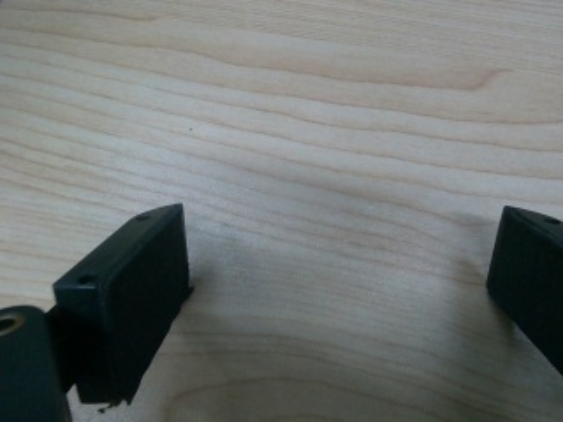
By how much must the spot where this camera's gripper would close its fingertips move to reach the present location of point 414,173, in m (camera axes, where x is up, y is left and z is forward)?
(0.018, -0.026, 0.003)

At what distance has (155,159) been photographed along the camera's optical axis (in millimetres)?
122

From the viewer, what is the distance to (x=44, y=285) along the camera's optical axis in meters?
0.104

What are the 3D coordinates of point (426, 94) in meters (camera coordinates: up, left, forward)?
(0.040, -0.050, 0.130)

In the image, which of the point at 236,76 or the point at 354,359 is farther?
the point at 236,76

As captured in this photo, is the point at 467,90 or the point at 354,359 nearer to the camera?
the point at 354,359

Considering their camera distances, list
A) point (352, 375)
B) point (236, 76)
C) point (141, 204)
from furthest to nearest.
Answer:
point (236, 76) > point (141, 204) > point (352, 375)

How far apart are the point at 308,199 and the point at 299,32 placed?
0.244ft

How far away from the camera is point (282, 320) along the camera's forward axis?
0.096 m

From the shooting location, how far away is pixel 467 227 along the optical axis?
0.346 ft

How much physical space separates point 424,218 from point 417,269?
0.016 m

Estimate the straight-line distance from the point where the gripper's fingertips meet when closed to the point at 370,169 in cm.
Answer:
2.3

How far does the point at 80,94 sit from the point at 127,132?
27 mm

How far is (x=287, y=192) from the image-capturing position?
114mm

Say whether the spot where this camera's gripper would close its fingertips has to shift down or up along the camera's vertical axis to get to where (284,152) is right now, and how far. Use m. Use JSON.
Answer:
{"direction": "up", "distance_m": 0.025}

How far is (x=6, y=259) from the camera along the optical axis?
0.356 ft

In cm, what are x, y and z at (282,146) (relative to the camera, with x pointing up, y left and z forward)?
(2.0, 0.0, 12.2)

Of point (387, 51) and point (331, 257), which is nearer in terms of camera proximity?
point (331, 257)

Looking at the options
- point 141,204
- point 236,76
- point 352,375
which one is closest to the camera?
point 352,375

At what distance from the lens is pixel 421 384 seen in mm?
88

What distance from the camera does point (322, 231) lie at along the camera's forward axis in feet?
0.352

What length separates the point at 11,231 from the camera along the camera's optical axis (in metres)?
0.113

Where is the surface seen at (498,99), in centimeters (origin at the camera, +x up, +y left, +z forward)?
(3.8, -7.5, 12.7)

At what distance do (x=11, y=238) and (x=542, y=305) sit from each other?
13.4cm

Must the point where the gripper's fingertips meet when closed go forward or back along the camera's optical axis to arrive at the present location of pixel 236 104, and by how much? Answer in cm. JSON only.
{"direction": "forward", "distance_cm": 1.9}

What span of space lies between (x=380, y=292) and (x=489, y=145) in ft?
0.203

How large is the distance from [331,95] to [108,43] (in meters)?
0.089
